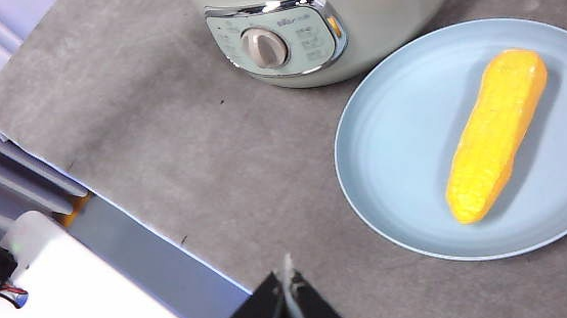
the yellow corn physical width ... 4cm.
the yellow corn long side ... 13cm.
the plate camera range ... 38cm.
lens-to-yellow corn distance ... 31cm.
